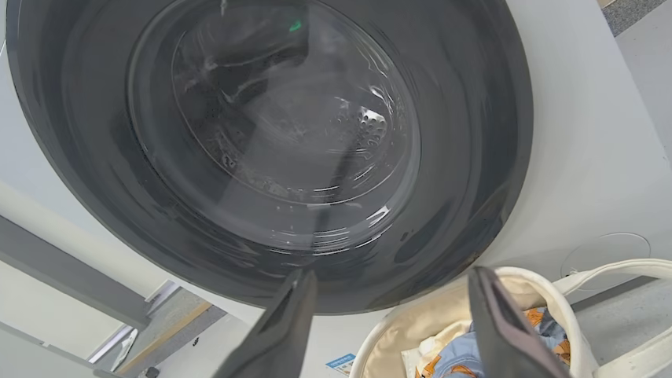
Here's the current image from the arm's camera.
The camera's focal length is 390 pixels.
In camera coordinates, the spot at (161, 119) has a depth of 0.450m.
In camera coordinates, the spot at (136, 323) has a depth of 2.109m.
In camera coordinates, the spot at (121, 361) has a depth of 2.015m.
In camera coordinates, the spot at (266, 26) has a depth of 0.371m.
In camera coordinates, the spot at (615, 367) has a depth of 0.280m.
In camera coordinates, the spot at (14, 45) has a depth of 0.354m.
